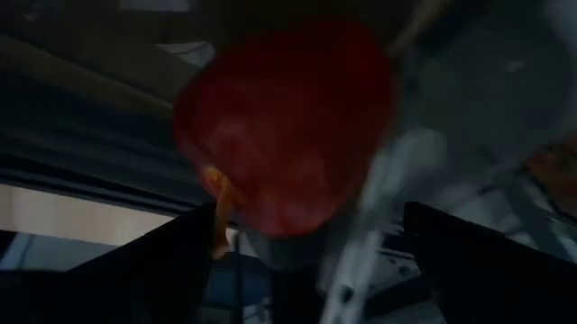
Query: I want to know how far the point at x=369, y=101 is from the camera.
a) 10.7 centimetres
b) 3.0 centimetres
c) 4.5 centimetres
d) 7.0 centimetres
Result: a)
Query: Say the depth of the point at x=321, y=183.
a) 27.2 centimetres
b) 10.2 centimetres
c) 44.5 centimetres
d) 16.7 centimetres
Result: b)
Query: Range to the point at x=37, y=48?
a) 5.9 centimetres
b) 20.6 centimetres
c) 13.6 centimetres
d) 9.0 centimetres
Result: c)
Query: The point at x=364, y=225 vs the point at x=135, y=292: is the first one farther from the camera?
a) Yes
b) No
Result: a)
